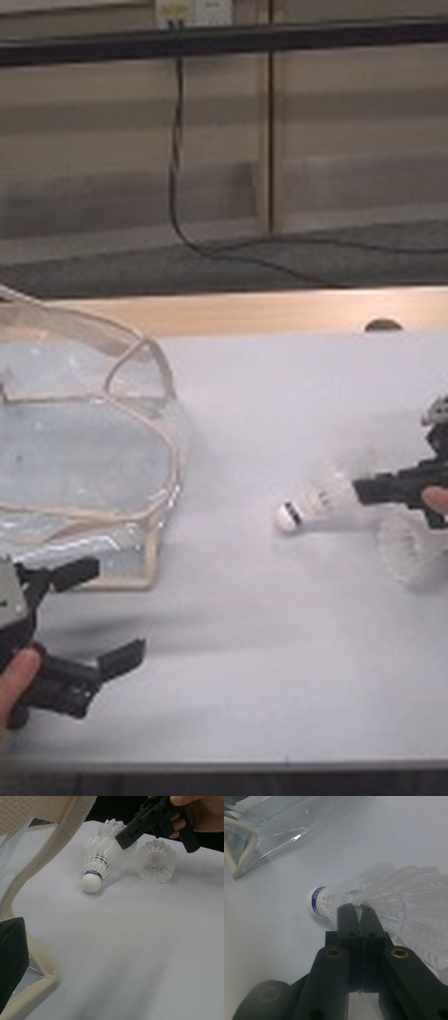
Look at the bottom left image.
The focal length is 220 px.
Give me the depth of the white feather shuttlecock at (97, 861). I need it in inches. 11.9 inches.
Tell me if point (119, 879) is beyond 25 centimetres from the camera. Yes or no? Yes.
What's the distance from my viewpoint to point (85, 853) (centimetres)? 30.7 centimetres.
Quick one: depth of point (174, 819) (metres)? 0.331 metres.
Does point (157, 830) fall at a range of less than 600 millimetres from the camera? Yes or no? Yes.
